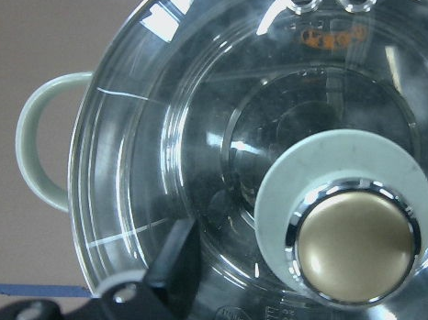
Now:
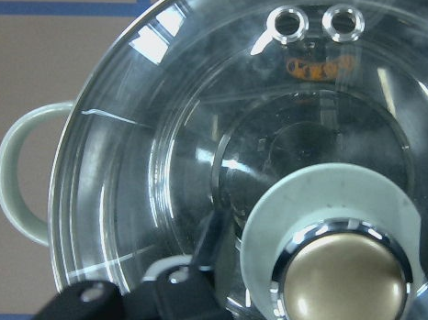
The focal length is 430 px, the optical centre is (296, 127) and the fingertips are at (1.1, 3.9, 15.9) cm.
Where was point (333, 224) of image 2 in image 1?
[346, 183]
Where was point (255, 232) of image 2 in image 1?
[269, 195]
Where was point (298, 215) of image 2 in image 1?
[310, 177]
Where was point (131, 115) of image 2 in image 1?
[144, 93]
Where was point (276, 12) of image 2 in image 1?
out of view
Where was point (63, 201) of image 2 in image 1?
[82, 172]
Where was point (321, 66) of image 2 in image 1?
[335, 36]
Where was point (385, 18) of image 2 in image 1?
out of view
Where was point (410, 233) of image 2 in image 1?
[418, 198]
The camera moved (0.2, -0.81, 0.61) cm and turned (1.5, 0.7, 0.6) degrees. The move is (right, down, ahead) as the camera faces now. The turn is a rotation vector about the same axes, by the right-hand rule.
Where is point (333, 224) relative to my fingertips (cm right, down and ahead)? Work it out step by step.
In image 1: (346, 183)
Lens distortion: small
Corrected for the turn = (346, 183) rotated by (-1.5, -0.7, -0.6) degrees = (342, 194)
Shift in y = 194 − 224 = -30 px
Pixels from centre = 194 − 127 = 67 px
Depth = (focal length × move down − pixels from centre × move ahead) ÷ shift = (430 × (-0.81) − 67 × 0.61) ÷ (-30) = (-348.3 − 40.87) ÷ (-30) = -389.17 ÷ (-30) = 13.0 cm
Right of the camera = (x − centre x) × depth ÷ focal length = (333 − 296) × 13.0 ÷ 430 = 1.1 cm
Down from the camera = (y − centre y) × depth ÷ focal length = (224 − 127) × 13.0 ÷ 430 = 2.9 cm
Offset = (right, down, depth) − fingertips = (1.1, 2.9, 13.0) − (1.1, 3.9, 15.9) = (0.0, -1.0, -2.9) cm
Would the fingertips close on that exact spot? maybe
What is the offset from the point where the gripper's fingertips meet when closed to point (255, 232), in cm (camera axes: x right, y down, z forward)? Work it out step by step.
In image 1: (269, 195)
Lens distortion: small
Corrected for the turn = (269, 195) rotated by (-1.5, -0.7, -0.6) degrees = (264, 207)
Shift in y = 207 − 232 = -25 px
Pixels from centre = 207 − 127 = 80 px
Depth = (focal length × move down − pixels from centre × move ahead) ÷ shift = (430 × (-0.81) − 80 × 0.61) ÷ (-25) = (-348.3 − 48.8) ÷ (-25) = -397.1 ÷ (-25) = 15.9 cm
Right of the camera = (x − centre x) × depth ÷ focal length = (255 − 296) × 15.9 ÷ 430 = -1.5 cm
Down from the camera = (y − centre y) × depth ÷ focal length = (232 − 127) × 15.9 ÷ 430 = 3.9 cm
Offset = (right, down, depth) − fingertips = (-1.5, 3.9, 15.9) − (1.1, 3.9, 15.9) = (-2.6, 0.0, 0.0) cm
Would the fingertips close on that exact spot? maybe
